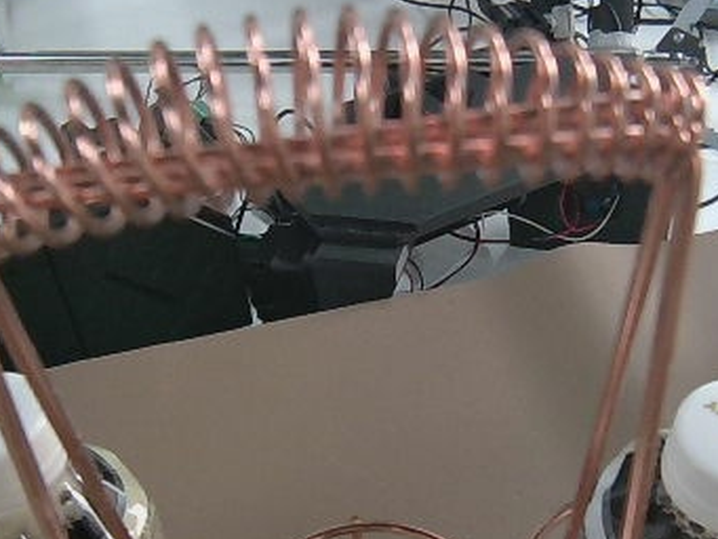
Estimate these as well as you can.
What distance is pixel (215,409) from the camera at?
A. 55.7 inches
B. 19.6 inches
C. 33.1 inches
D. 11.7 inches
B
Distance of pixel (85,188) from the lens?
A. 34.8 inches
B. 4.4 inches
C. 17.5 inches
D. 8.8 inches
B
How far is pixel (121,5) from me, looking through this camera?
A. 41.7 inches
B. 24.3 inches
A
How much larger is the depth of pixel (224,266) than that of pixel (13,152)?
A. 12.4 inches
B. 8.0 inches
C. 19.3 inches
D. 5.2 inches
C
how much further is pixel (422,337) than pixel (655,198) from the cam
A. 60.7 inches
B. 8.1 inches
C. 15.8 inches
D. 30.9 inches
C
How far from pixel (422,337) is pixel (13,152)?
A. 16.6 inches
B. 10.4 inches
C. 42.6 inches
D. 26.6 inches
A
